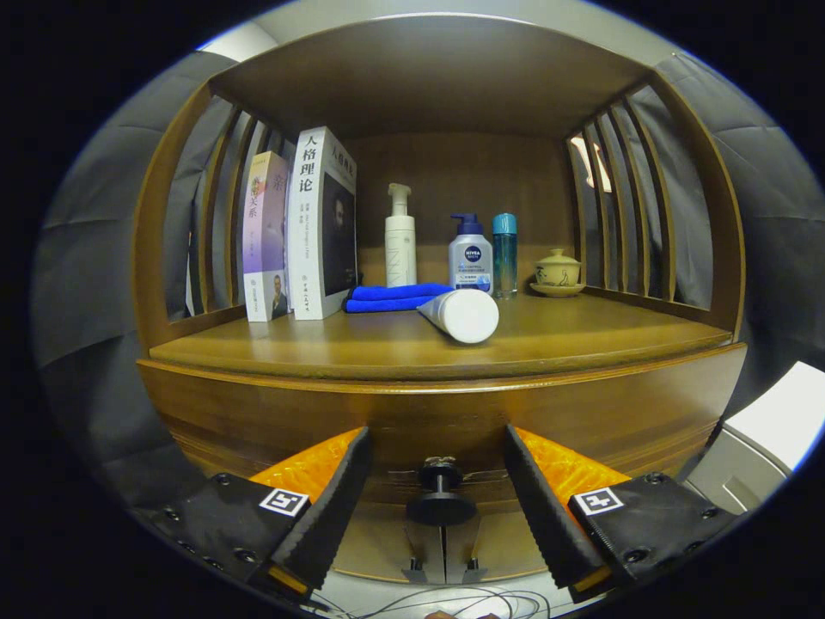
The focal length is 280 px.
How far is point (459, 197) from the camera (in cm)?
46.8
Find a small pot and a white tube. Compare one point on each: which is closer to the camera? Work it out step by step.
Small pot: at (557, 269), depth ≈ 40.0 cm
White tube: at (461, 310), depth ≈ 19.3 cm
Compare the depths: 19.3 < 40.0
Closer to the camera: white tube
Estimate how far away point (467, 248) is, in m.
0.375
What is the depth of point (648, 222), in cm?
27.8
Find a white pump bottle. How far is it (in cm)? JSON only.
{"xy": [400, 250], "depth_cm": 38.9}
